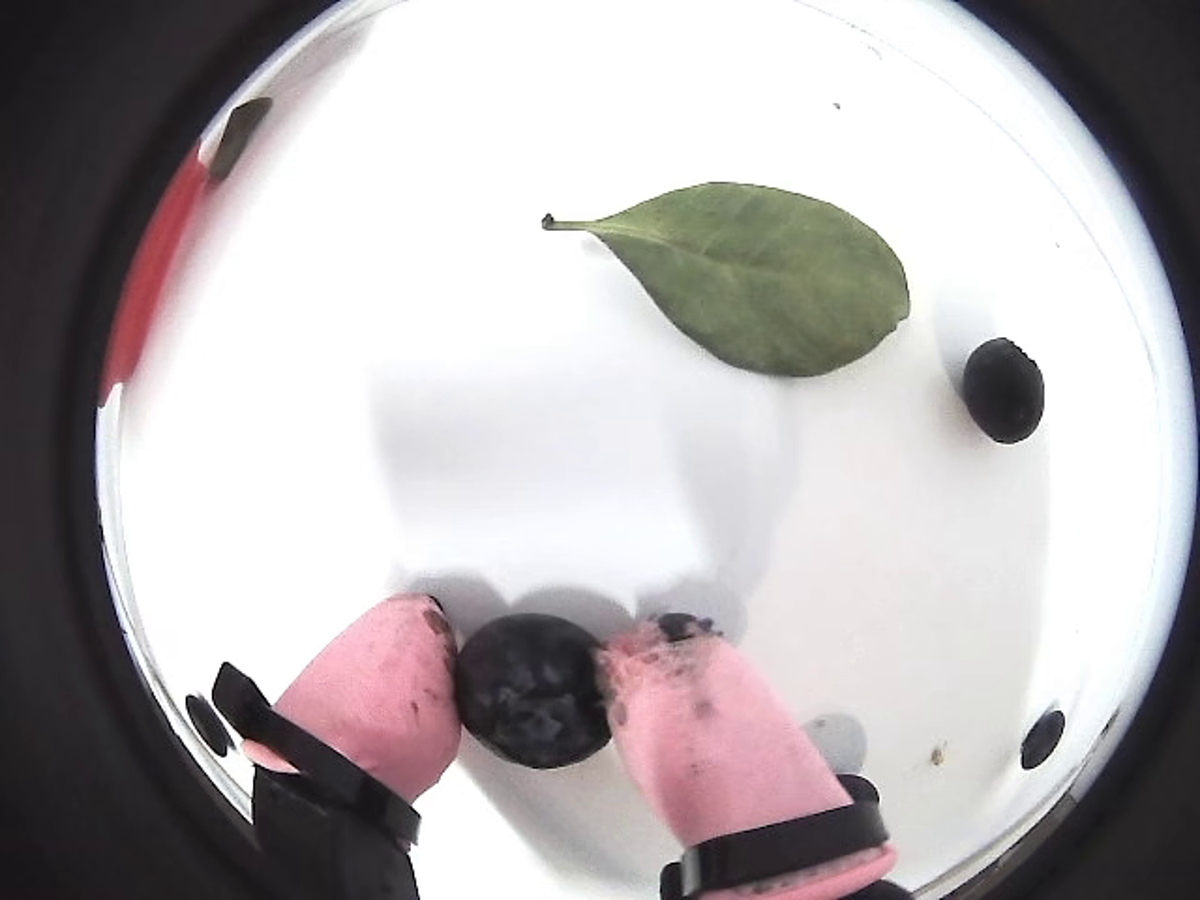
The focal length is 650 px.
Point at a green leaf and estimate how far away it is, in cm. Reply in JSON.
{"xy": [760, 276], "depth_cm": 12.2}
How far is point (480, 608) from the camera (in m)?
0.120
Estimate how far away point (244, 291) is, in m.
0.119
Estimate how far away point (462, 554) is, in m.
0.120
